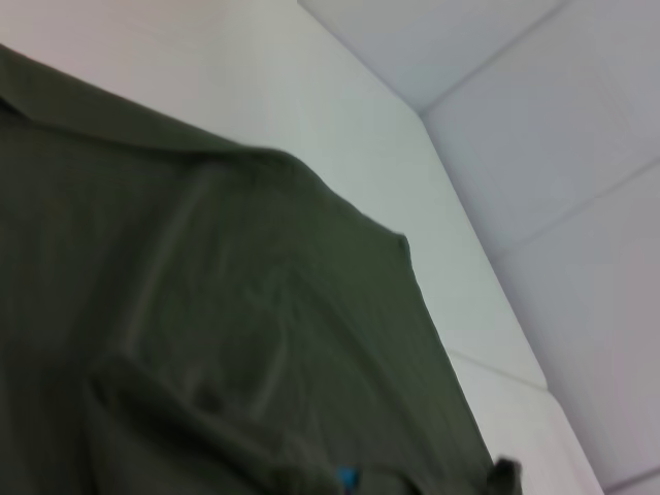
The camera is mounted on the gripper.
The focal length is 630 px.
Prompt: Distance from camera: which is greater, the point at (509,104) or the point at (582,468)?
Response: The point at (509,104)

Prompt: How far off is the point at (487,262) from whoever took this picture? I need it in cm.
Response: 96.1 cm

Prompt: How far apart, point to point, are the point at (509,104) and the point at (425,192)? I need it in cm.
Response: 24.9 cm

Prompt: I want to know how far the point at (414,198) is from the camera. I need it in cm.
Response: 83.4 cm

